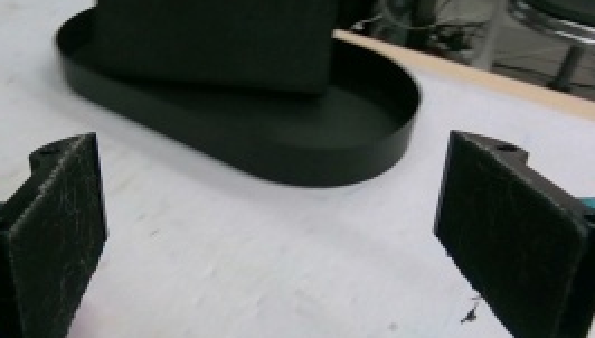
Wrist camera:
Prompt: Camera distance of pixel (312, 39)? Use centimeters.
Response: 36.3

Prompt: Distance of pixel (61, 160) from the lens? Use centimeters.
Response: 8.6

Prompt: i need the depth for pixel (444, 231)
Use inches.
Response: 4.6

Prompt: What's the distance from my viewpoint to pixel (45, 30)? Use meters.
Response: 0.444

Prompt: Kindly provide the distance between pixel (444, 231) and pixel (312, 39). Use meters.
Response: 0.269

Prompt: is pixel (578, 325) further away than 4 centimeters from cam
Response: yes

